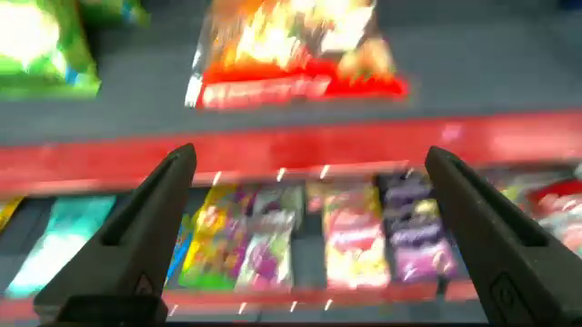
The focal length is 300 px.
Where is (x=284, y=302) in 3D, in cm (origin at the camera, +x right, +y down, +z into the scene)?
(-1.2, 24.3, 55.9)

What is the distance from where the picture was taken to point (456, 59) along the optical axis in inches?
10.69

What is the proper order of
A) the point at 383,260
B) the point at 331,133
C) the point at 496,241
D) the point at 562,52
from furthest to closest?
1. the point at 383,260
2. the point at 562,52
3. the point at 331,133
4. the point at 496,241

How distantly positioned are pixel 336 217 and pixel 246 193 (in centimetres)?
20.3

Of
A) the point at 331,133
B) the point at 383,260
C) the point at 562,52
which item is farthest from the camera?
the point at 383,260

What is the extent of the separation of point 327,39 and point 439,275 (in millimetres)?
491

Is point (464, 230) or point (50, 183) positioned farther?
point (50, 183)

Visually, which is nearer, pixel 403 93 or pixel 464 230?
pixel 464 230

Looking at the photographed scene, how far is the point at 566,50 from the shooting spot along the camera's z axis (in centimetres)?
27.5

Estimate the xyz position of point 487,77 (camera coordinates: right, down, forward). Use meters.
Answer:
(0.166, -0.079, 0.253)

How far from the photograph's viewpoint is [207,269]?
1.840 feet

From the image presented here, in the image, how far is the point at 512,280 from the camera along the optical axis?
79 mm

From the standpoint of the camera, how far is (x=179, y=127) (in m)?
0.236

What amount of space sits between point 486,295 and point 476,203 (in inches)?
1.08

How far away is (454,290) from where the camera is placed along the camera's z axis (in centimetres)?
55.3

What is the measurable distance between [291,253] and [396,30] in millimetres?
429

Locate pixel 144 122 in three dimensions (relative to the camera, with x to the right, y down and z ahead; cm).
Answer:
(-11.8, -3.9, 24.2)

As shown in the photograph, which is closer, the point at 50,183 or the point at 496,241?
the point at 496,241

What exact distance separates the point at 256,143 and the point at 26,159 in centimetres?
18.6

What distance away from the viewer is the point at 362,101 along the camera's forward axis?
0.775ft

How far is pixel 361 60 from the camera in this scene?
229 millimetres

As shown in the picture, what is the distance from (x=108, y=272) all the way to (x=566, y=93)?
0.318 m

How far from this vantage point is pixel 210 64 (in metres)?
0.250
